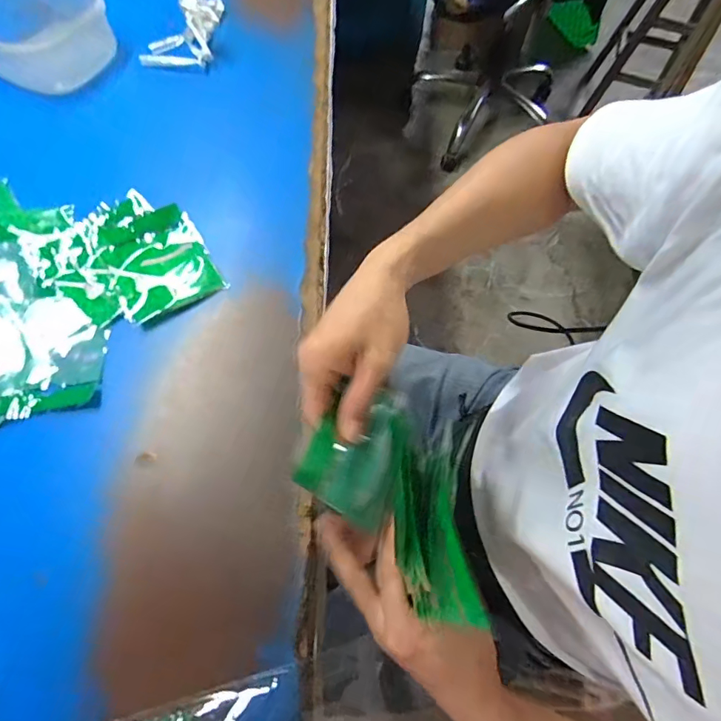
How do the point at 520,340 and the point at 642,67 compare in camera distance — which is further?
the point at 642,67

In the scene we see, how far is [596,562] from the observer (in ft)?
1.002

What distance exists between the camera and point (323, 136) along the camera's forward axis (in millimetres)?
635

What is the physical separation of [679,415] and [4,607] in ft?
1.701

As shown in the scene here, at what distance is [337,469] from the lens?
1.057 ft

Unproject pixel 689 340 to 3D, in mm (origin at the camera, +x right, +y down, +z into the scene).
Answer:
(191, -11, 263)

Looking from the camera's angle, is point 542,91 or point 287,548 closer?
point 287,548

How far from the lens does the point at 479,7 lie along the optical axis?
119.6 centimetres

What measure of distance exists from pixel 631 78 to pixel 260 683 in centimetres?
183.7

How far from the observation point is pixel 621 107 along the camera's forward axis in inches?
13.89

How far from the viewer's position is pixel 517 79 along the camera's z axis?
1.551 m

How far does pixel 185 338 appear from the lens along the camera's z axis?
47.1 centimetres

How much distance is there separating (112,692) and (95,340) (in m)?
0.317

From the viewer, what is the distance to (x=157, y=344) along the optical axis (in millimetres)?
473

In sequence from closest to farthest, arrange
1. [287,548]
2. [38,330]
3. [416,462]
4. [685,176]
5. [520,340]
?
[685,176] → [416,462] → [287,548] → [38,330] → [520,340]

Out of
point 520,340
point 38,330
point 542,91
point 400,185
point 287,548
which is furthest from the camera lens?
point 400,185

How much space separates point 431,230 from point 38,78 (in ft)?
2.113

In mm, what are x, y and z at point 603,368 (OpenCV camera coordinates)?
(188, 6, 350)

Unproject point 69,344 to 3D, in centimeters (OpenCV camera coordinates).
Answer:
(-30.3, -1.7, 47.2)

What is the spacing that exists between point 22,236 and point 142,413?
26.5 cm

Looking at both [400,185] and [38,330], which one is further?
[400,185]

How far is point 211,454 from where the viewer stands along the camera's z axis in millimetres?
437

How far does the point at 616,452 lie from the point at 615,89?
157.9cm
